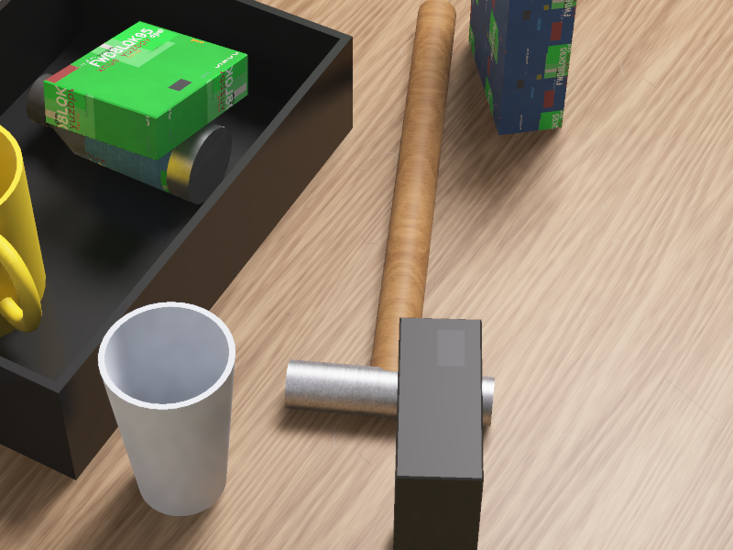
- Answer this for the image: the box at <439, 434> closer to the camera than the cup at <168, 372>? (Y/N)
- Y.
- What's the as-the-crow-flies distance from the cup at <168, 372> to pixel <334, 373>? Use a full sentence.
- The segment joining the cup at <168, 372> and pixel <334, 373> has a length of 93mm.
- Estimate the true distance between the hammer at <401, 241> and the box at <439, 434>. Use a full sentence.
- The Euclidean distance from the hammer at <401, 241> to the box at <439, 434> measures 277mm.
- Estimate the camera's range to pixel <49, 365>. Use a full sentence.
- Relative to the camera, pixel <49, 365> sits at a depth of 997mm.
